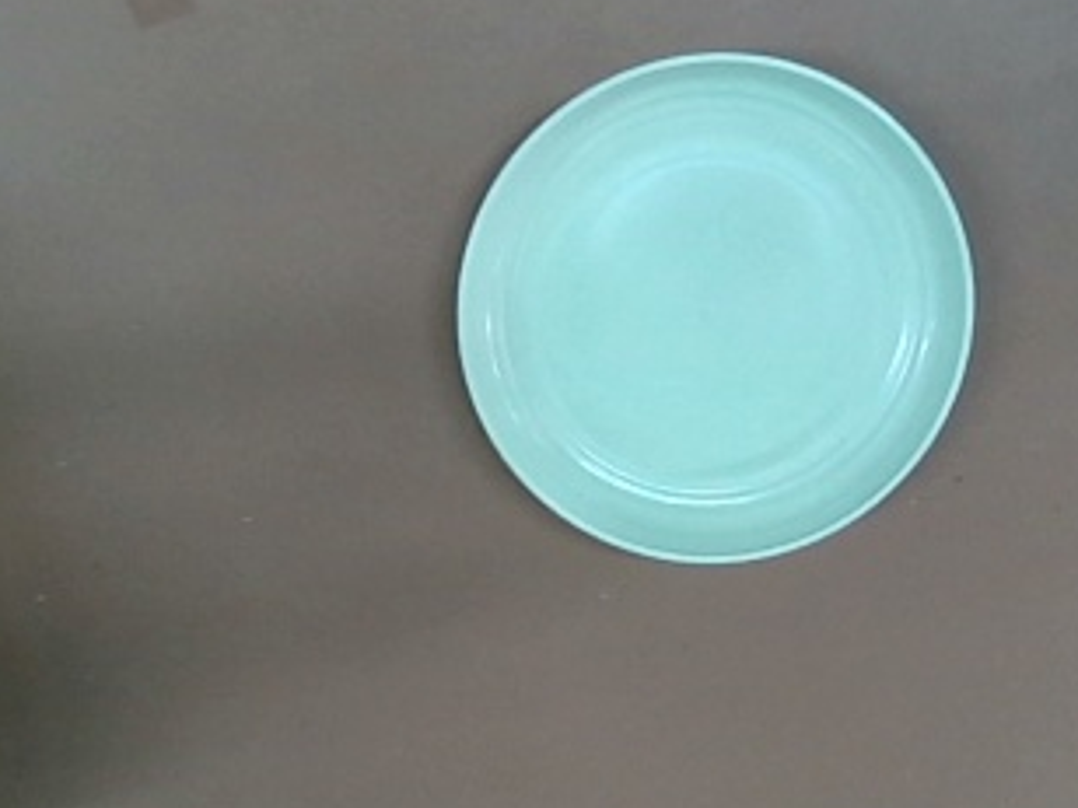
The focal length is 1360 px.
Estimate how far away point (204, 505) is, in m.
0.56
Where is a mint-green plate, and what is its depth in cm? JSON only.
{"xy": [719, 264], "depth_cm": 53.3}
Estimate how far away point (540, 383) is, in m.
0.54
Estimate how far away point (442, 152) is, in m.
0.53
